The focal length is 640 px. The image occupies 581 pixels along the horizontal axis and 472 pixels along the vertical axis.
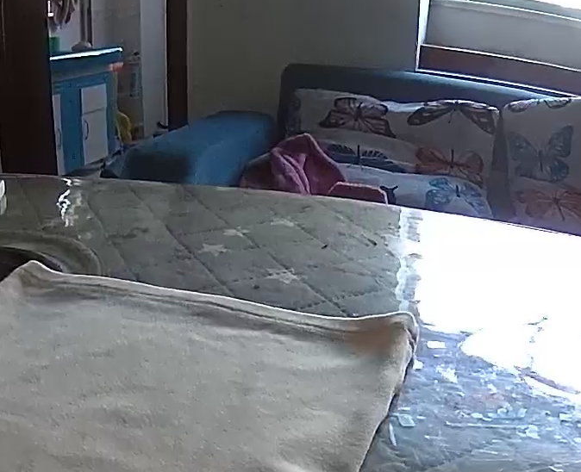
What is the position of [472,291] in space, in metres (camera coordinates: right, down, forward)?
(0.131, 0.036, 0.449)

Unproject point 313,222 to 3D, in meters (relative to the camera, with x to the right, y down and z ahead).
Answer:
(0.020, -0.012, 0.573)

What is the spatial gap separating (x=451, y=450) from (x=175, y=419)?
129 millimetres

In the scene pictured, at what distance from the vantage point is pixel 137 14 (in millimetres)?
4085

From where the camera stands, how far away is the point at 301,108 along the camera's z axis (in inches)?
74.92

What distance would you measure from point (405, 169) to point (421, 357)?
4.775 feet

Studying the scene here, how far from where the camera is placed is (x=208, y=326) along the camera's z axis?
37.7 cm

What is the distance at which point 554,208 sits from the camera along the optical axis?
167.9 centimetres

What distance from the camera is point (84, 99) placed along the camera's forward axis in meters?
3.254

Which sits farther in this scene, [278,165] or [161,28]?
[161,28]

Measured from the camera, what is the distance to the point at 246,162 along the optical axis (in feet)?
5.574

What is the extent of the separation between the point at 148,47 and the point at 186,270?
4101 mm

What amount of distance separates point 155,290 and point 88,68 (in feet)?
10.224

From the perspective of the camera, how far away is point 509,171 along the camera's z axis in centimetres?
173.4

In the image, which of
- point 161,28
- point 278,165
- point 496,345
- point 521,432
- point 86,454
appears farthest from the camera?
point 161,28

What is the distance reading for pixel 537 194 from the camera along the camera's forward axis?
1.700 m

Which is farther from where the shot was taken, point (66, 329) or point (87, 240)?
point (87, 240)

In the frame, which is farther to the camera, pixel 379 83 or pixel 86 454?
pixel 379 83

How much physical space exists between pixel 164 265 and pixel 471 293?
0.224 metres

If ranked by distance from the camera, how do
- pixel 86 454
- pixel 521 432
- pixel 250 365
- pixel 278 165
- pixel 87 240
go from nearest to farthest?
pixel 86 454
pixel 521 432
pixel 250 365
pixel 87 240
pixel 278 165

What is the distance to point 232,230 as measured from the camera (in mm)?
548

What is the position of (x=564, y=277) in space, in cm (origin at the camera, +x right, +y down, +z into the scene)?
(22.1, 2.5, 48.7)

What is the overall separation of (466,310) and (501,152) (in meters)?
1.445
